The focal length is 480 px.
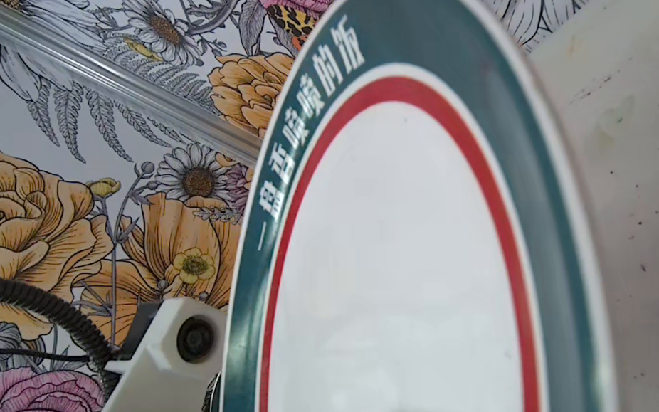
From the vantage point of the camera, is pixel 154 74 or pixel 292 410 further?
pixel 154 74

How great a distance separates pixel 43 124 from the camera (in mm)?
868

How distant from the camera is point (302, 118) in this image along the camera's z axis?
17.2 cm

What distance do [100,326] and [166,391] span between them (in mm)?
633

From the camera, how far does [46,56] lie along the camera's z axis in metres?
0.892

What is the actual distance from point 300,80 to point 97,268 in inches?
29.52

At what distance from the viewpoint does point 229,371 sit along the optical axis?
0.707 feet

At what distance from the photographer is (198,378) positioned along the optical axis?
240 mm

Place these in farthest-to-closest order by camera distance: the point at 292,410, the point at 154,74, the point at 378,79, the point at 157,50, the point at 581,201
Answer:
the point at 154,74
the point at 157,50
the point at 292,410
the point at 378,79
the point at 581,201

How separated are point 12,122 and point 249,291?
2.634 feet

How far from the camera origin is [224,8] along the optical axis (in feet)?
2.272

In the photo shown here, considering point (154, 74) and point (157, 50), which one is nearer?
point (157, 50)

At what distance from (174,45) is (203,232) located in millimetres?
292

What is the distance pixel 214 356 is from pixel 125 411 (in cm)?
4.2

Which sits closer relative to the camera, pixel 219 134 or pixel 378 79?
pixel 378 79

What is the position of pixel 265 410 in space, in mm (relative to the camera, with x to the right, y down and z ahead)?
(-23, 73, 187)

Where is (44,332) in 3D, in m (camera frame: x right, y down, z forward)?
(-0.406, 0.174, 0.777)

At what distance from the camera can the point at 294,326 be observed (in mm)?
181

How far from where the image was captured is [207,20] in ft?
2.387

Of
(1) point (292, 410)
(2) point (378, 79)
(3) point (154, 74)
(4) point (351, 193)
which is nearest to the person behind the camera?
(2) point (378, 79)

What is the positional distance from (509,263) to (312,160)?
106 mm

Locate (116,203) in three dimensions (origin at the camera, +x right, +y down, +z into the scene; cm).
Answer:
(-34.1, -0.1, 86.3)

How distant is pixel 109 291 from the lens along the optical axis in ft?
2.681
